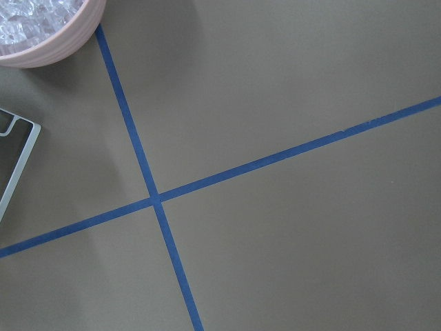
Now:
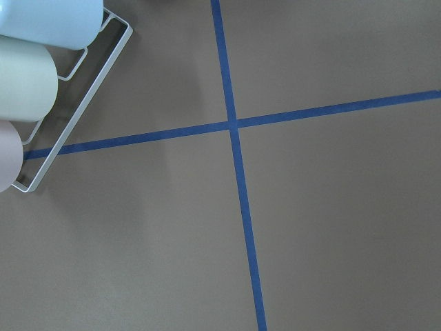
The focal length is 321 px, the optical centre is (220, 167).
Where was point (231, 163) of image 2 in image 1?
[161, 238]
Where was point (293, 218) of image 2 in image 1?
[233, 281]
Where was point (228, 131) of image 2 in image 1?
[152, 207]
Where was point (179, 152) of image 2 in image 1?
[107, 237]
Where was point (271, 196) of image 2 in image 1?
[207, 264]
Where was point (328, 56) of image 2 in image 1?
[234, 118]
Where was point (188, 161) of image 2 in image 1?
[117, 244]
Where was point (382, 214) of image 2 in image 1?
[317, 259]
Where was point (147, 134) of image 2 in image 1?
[72, 226]
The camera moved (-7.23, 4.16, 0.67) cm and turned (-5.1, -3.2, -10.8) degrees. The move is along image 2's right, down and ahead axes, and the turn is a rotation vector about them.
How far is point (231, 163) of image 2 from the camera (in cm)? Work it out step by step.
Same point in image 1: (161, 238)
Lens distortion: small
Corrected for the turn = (161, 238) rotated by (5.1, 3.2, 10.8) degrees = (171, 198)
Disparity in x = 171 - 231 = -60 px
Pixels from centre = 171 - 220 = -49 px
Depth = (focal length × move right - pixels from centre × move ahead) / disparity = (321 × (-7.23) - (-49) × 0.67) / (-60) = (-2320.83 - (-32.83)) / (-60) = -2288 / (-60) = 38.1 cm
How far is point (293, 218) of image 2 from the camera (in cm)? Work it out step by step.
Same point in image 1: (233, 281)
Lens distortion: small
Corrected for the turn = (233, 281) rotated by (5.1, 3.2, 10.8) degrees = (232, 252)
Disparity in x = 232 - 293 = -61 px
Pixels from centre = 232 - 220 = 12 px
Depth = (focal length × move right - pixels from centre × move ahead) / disparity = (321 × (-7.23) - 12 × 0.67) / (-61) = (-2320.83 - 8.04) / (-61) = -2328.87 / (-61) = 38.2 cm
